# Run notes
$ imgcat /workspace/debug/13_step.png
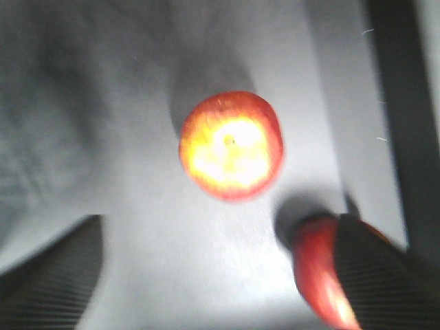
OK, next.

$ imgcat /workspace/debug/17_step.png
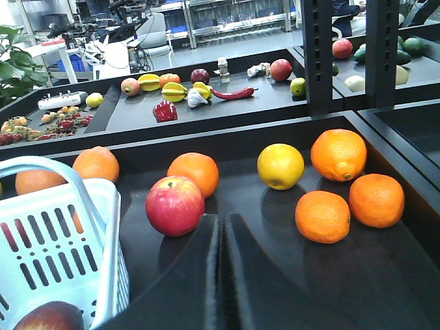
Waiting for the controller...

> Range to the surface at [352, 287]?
0.420 m
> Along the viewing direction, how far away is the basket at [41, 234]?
0.450 m
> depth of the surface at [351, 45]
1.396 m
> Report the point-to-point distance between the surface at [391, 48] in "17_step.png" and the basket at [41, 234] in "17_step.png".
0.712 m
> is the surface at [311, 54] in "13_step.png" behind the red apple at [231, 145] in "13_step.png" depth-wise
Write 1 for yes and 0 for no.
1
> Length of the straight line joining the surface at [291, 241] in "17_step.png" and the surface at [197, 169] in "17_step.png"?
0.211 m
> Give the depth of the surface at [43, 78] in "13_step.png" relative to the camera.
0.270 m
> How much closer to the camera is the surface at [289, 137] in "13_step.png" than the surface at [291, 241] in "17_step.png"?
0.235 m
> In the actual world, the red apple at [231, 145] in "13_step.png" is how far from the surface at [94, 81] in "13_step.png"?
0.143 m
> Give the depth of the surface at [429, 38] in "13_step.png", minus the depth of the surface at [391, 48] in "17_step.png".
-0.460 m
